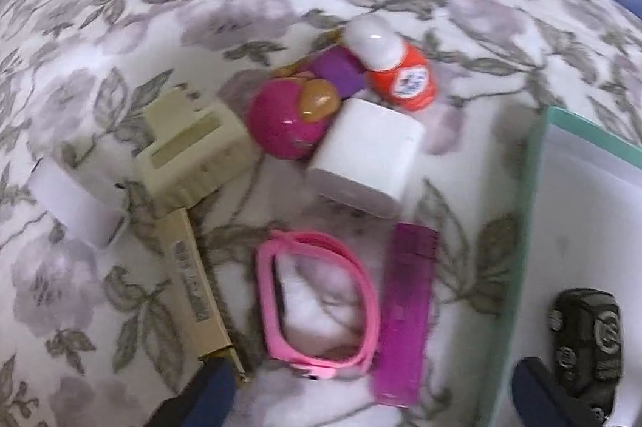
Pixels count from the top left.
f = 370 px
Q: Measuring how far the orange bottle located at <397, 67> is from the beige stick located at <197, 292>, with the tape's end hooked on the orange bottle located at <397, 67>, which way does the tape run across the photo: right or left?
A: left
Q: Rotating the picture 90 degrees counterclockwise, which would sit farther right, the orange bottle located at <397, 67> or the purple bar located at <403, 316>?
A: the purple bar
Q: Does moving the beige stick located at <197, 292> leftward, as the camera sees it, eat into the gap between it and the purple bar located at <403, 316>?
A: no
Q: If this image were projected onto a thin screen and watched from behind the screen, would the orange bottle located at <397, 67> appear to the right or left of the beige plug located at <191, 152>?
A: left
